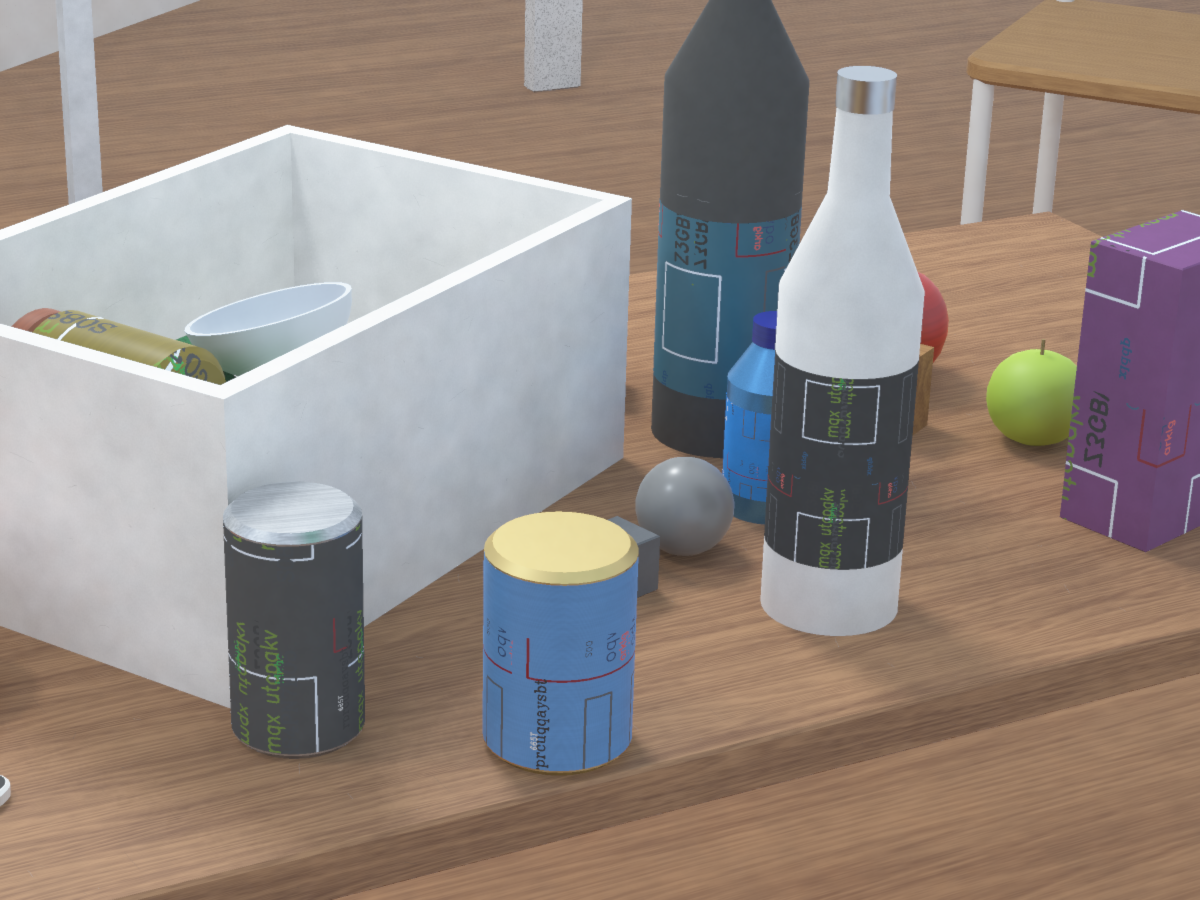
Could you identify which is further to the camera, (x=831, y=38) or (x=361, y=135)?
(x=831, y=38)

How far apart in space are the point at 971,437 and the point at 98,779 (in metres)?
0.65

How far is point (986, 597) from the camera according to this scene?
1.36 meters

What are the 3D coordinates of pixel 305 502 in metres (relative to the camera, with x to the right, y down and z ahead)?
(-0.141, 0.025, 1.165)

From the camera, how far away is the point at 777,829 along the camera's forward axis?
2.31 metres

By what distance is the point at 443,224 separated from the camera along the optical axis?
152.1 centimetres

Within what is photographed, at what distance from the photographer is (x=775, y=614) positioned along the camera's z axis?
4.355ft

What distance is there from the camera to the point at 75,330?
129.0cm

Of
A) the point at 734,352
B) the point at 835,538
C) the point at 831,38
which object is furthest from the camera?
the point at 831,38

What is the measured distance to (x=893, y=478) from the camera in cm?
128.7

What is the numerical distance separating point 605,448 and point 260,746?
15.34 inches

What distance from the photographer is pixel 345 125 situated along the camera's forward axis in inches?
174.15

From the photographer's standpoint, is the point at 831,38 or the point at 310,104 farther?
the point at 831,38

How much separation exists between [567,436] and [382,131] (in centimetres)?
301.8

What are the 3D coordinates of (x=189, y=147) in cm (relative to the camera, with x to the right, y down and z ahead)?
(-72.2, -53.2, 427.4)

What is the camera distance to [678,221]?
4.852ft

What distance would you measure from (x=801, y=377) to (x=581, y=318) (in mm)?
211

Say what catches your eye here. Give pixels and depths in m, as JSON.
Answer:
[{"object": "can", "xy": [295, 618], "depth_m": 1.148}, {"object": "bottle", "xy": [844, 388], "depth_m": 1.256}]
